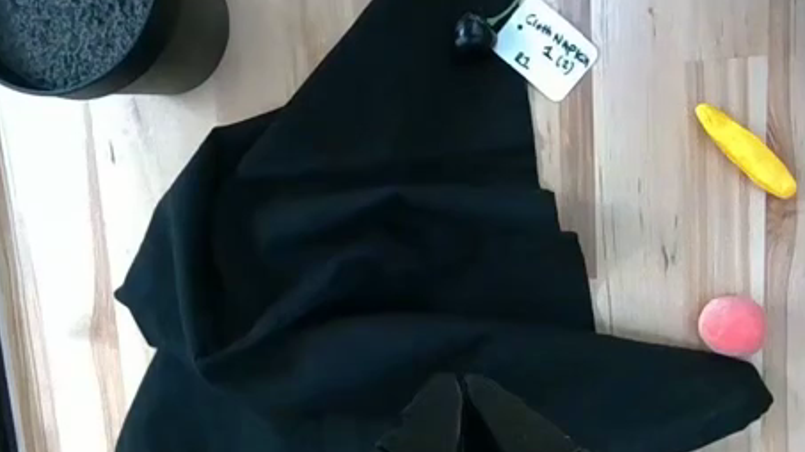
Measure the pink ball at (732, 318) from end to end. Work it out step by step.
Physical size ≈ 3.1 cm
Opposite edges: (732, 296), (732, 355)
Size in pixels = 355 - 296 = 59 px
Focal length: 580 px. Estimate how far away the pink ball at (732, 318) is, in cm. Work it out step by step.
Distance = focal length · physical size / size in pixels = 580 · 3.1 / 59 = 30.5 cm
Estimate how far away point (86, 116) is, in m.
0.37
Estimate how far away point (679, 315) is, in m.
0.32
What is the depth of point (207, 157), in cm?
33.4
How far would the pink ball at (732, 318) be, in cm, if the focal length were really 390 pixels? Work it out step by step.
Distance = focal length · physical size / size in pixels = 390 · 3.1 / 59 = 20.5 cm
